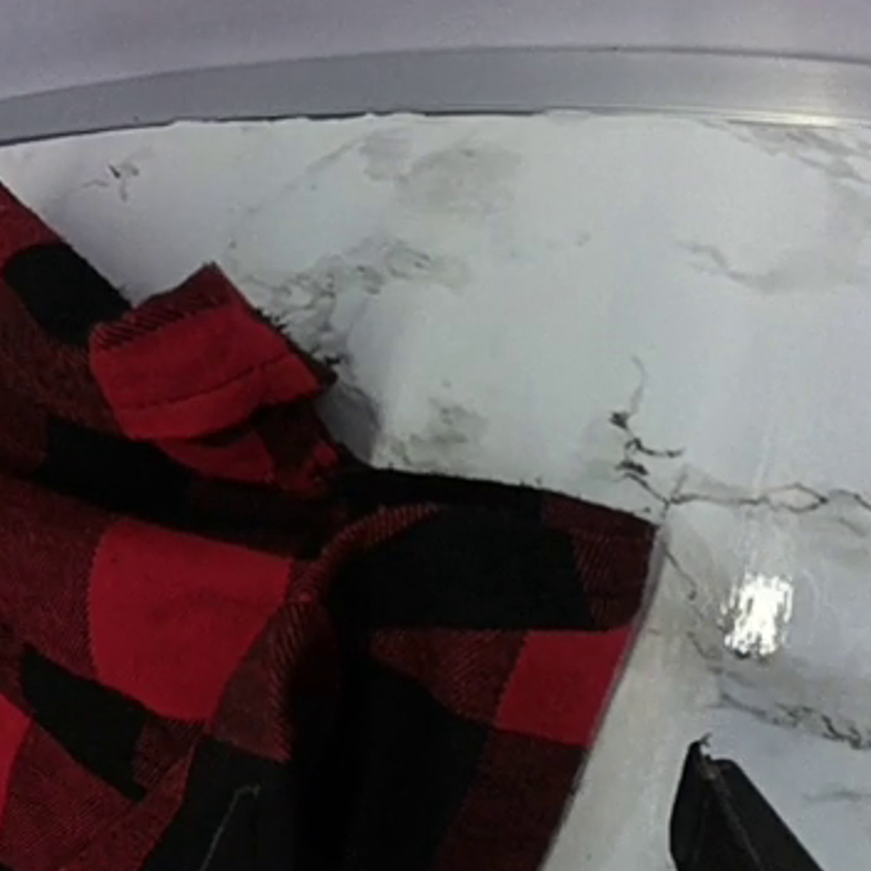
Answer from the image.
1. if the hand moves 30 millimeters straight ahead, does it still fall short of the flannel
Yep.
2. Should the hand be moved left or right to match up with the flannel?
Left.
